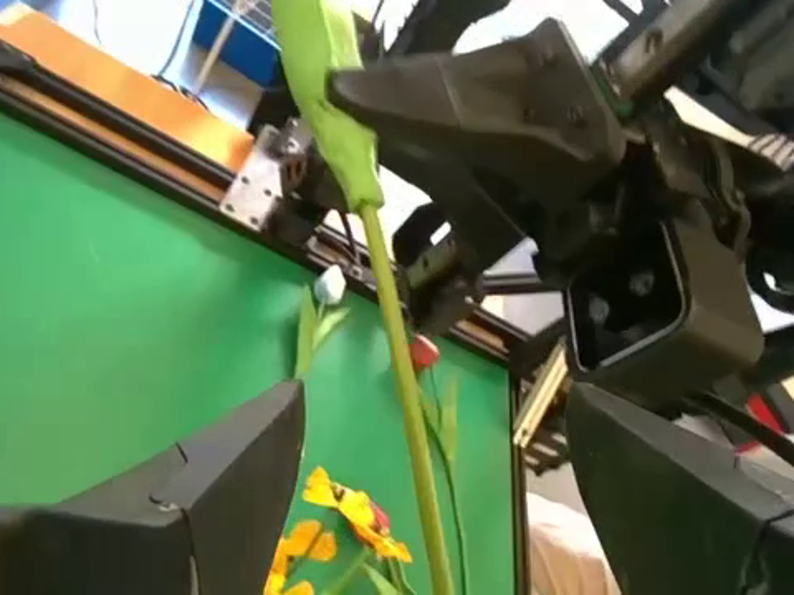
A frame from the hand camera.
**Compute the distance along the gripper's forward axis from the finger tips to the green stem located at (x=353, y=569).**
27.0 cm

**From the wrist camera, does the green stem located at (x=353, y=569) show up left or right of the gripper?**
left

**Looking through the wrist camera, do I go up or down to face the green stem located at (x=353, y=569) head-on?**
down

